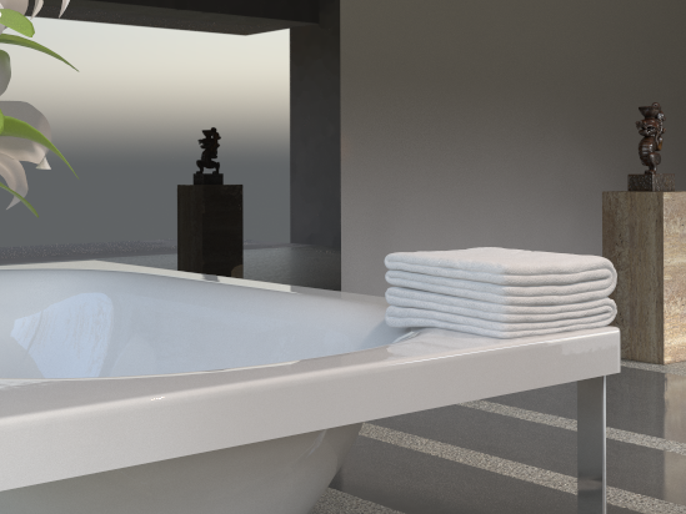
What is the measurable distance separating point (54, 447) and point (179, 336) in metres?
1.47

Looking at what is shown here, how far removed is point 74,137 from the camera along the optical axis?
4740mm

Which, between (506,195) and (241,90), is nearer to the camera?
(241,90)

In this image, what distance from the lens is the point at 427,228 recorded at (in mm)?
6242

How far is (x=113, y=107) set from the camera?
4857mm

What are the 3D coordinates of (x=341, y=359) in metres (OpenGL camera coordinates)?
(0.00, -0.16, -1.71)

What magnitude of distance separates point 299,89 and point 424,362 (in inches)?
156

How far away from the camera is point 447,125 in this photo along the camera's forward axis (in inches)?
248

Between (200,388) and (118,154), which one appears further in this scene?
(118,154)

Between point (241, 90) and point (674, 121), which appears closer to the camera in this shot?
point (241, 90)

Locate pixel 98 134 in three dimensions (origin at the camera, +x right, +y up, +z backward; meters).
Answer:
(-1.08, 0.54, -4.82)

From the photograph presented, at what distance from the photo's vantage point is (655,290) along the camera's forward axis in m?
4.63

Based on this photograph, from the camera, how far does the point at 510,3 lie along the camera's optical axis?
6.61m

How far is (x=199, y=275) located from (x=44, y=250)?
1863mm

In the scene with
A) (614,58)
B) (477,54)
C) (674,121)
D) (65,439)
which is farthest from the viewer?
(674,121)

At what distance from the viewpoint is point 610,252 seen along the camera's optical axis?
4.78m

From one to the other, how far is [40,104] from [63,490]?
10.5 ft

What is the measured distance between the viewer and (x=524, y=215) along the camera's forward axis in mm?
6788

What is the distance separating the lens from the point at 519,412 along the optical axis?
372cm

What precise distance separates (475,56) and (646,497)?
159 inches

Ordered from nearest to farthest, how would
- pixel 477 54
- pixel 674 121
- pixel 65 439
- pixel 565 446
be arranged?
pixel 65 439 < pixel 565 446 < pixel 477 54 < pixel 674 121

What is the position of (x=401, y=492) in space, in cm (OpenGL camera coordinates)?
(14, -57, -280)

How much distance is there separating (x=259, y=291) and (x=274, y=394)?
3.73 feet
